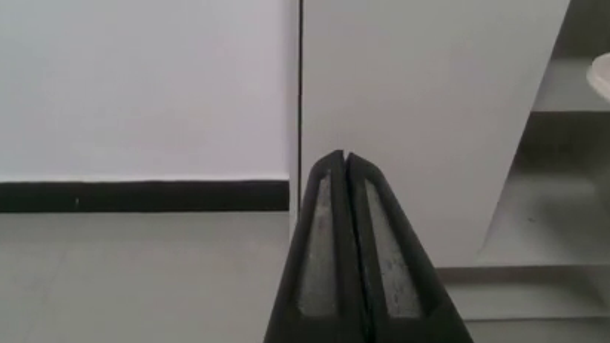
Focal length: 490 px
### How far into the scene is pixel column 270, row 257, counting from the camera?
Close to 912 millimeters.

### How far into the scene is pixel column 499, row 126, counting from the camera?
Close to 593 millimeters.

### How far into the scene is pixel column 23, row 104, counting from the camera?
Close to 845 millimeters.

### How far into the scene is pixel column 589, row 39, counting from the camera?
Close to 795 millimeters.

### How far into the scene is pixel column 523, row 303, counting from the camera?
Close to 856 millimeters.

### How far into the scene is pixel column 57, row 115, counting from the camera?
Close to 859 millimeters.

